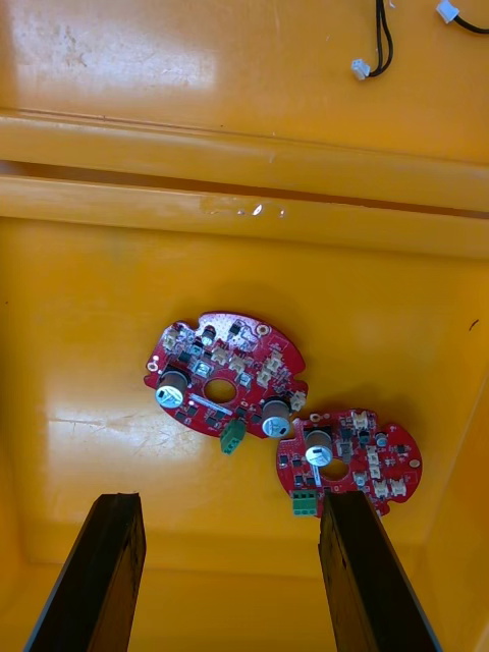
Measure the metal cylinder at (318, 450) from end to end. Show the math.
Physical size ≈ 2.1 cm
Endpoints: (318, 430), (318, 466)
Size in the image = 466 - 430 = 36 px
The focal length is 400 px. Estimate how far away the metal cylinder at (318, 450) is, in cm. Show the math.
Distance = focal length * physical size / size in the image = 400 * 2.1 / 36 = 23.3 cm
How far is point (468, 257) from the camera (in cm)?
15.3
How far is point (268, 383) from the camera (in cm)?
23.1
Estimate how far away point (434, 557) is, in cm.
28.7
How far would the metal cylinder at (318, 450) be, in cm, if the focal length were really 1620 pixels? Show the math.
Distance = focal length * physical size / size in the image = 1620 * 2.1 / 36 = 94.5 cm
